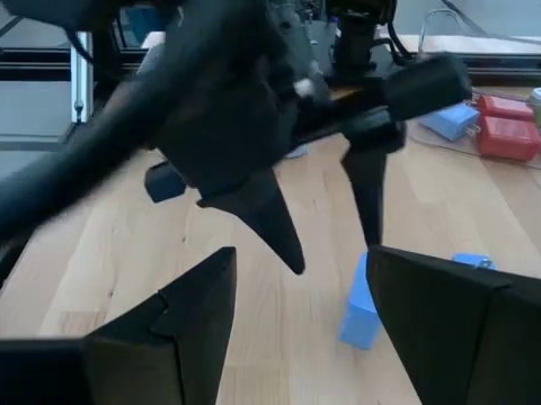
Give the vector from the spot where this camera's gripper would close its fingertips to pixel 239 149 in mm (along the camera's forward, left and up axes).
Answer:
(31, 23, 39)

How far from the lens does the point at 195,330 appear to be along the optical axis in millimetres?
68

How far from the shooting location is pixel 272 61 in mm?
141

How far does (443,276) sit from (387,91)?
0.109 m

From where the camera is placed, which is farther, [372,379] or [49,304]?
[49,304]

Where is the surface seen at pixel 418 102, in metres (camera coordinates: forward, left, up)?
(0.156, -0.064, 0.043)

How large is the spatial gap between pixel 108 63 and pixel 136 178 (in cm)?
23.1

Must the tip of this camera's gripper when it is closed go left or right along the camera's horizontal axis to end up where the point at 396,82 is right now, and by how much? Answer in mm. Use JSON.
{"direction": "right", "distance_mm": 44}

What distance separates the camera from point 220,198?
20.6cm

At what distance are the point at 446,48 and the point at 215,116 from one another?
0.649 m

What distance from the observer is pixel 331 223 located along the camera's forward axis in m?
0.356

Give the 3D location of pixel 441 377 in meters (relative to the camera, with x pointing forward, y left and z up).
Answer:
(0.070, -0.033, -0.034)

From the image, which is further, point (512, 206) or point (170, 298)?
point (512, 206)

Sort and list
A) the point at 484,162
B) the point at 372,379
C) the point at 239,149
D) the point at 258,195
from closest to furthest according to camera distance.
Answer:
the point at 239,149
the point at 258,195
the point at 372,379
the point at 484,162

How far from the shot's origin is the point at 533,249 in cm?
33.7

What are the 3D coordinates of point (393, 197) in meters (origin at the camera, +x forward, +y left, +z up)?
(0.382, -0.129, 0.005)

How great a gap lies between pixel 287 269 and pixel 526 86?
50.3 cm

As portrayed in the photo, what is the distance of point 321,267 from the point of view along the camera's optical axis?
32.0cm

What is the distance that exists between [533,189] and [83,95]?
54.9 centimetres

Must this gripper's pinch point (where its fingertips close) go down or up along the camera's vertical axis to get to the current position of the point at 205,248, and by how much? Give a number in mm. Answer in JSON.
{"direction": "down", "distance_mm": 23}

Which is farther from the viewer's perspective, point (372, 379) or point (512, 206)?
point (512, 206)

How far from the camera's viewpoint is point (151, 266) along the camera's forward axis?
31.9 centimetres

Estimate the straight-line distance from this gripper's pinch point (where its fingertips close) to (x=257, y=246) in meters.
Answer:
0.228

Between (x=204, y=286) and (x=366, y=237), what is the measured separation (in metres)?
0.151

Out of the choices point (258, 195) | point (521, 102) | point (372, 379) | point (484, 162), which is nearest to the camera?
point (258, 195)

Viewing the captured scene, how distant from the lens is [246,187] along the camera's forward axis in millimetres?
209

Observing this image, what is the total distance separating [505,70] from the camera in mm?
549
